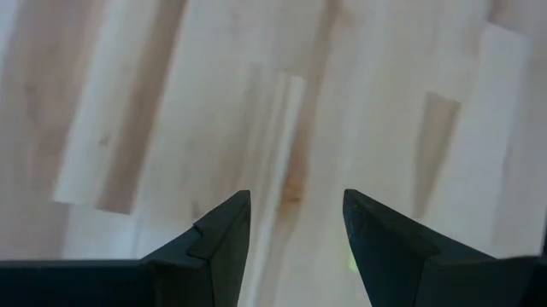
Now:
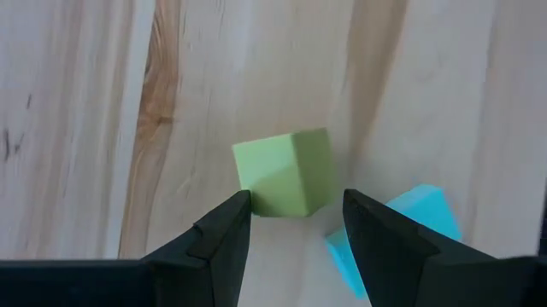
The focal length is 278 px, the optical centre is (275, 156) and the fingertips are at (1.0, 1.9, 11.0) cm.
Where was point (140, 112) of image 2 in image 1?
[280, 193]
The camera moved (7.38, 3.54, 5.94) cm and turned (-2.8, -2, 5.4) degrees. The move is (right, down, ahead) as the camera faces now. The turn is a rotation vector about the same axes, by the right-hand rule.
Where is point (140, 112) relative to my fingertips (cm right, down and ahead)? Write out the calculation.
In image 1: (280, 193)
Lens distortion: small
With the camera's turn undone = (280, 193) rotated by (2.8, 2, -5.4) degrees = (292, 178)
Shift in x = 292 - 140 = 152 px
Pixels from centre = 292 - 275 = 17 px
Depth = (focal length * move right - pixels from centre * move ahead) / shift = (278 * 7.38 - 17 * 5.94) / 152 = (2051.64 - 100.98) / 152 = 1950.66 / 152 = 12.8 cm
Right of the camera = (x - centre x) * depth / focal length = (140 - 275) * 12.8 / 278 = -6.2 cm
Down from the camera = (y - centre y) * depth / focal length = (112 - 156) * 12.8 / 278 = -2.0 cm
Offset = (right, down, depth) - fingertips = (-6.2, -2.0, 12.8) - (1.0, 1.9, 11.0) = (-7.2, -3.9, 1.8) cm
Would the fingertips close on that exact spot? no
